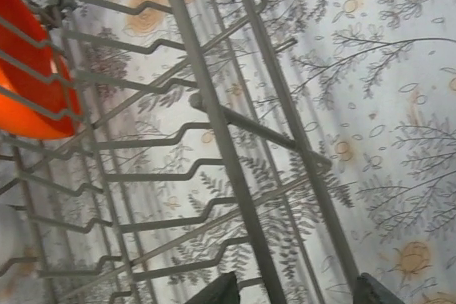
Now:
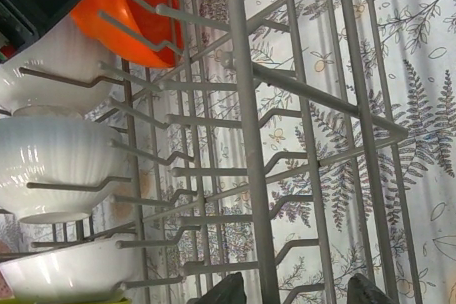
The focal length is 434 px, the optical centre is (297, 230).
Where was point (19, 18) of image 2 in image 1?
moved
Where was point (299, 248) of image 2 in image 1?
out of view
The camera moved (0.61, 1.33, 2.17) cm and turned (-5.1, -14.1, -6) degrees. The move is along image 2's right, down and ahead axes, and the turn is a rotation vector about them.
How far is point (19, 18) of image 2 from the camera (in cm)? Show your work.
Match in image 1: it moved, so can't triangulate
Depth ≈ 21.1 cm
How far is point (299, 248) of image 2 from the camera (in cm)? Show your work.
Match in image 1: out of view, so can't triangulate
Depth ≈ 31.1 cm
